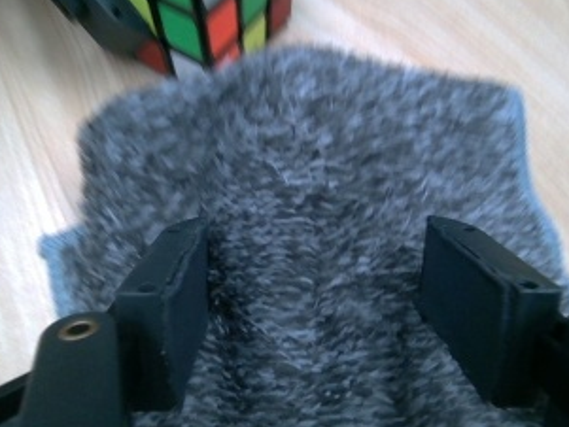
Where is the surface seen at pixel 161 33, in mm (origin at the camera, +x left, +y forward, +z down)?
(41, 138, -61)

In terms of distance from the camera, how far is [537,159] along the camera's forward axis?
15.5cm

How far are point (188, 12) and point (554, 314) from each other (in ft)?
0.40

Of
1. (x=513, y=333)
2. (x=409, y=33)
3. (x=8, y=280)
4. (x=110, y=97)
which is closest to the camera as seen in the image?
(x=513, y=333)

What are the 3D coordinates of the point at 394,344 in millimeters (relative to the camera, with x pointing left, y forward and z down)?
(-26, 98, 31)

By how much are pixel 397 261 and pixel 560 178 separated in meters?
0.09

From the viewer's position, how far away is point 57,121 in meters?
0.15

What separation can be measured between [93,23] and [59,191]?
6.0 cm

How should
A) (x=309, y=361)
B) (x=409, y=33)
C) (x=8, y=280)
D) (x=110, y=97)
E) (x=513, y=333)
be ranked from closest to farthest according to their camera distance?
(x=513, y=333), (x=309, y=361), (x=8, y=280), (x=110, y=97), (x=409, y=33)

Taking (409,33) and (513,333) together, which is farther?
(409,33)

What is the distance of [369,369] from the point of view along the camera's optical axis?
0.10 metres

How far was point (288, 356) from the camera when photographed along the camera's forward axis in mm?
95

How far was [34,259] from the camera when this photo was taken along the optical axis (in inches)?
4.91

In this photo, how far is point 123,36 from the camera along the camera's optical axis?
14.4cm

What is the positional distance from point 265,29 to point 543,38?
126 millimetres

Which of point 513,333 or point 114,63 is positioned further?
point 114,63

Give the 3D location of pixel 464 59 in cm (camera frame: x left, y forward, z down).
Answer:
(-7.6, 17.5, -6.6)

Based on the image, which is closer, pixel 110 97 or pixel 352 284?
pixel 352 284

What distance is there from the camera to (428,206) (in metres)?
0.12

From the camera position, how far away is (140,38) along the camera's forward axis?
144 mm

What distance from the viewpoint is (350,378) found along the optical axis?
0.310ft

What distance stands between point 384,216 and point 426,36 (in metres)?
0.11

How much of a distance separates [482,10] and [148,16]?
5.89 inches
